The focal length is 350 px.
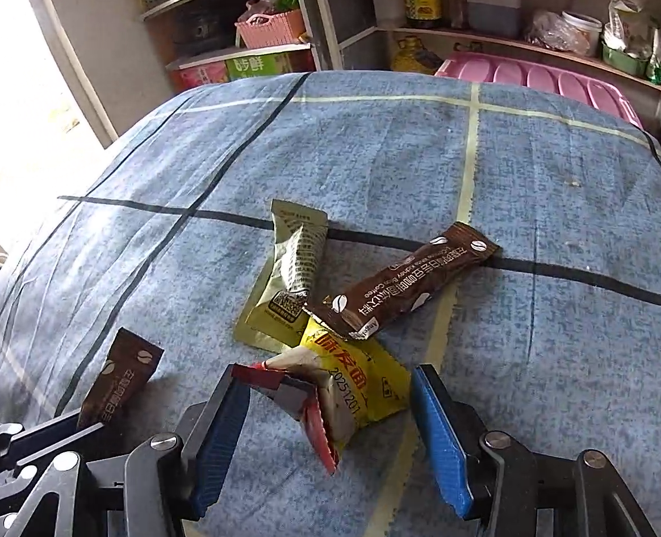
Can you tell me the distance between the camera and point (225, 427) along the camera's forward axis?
0.283ft

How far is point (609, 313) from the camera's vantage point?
11.6 cm

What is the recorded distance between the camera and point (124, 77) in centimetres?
98.4

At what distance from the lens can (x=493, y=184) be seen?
181 mm

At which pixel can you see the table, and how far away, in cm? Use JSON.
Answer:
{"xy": [584, 223], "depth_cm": 14.8}

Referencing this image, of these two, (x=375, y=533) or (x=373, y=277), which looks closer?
(x=375, y=533)

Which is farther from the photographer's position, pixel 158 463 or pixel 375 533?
pixel 375 533

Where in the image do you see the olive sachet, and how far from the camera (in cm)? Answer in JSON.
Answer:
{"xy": [292, 273], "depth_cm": 15.2}

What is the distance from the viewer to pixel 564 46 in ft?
2.151

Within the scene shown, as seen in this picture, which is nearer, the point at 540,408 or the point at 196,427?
the point at 196,427

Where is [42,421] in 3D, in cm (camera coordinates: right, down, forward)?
(-16.7, 8.6, 13.5)

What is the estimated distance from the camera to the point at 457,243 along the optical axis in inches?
6.05

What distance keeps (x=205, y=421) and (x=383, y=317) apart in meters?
0.071

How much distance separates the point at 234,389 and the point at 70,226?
270 mm

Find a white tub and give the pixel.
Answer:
(584, 25)

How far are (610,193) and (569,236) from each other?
0.200ft

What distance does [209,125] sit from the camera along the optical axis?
1.004 ft

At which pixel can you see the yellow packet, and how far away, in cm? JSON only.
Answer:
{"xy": [356, 376], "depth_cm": 10.7}

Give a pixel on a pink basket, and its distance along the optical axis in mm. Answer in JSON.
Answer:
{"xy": [273, 26], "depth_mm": 788}

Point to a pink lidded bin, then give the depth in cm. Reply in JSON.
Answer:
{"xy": [538, 79], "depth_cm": 69.2}

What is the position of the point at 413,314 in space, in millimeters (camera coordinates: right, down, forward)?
(33, 18, 138)

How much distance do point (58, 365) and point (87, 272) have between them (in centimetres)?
7.3

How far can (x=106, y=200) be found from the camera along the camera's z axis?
0.264m
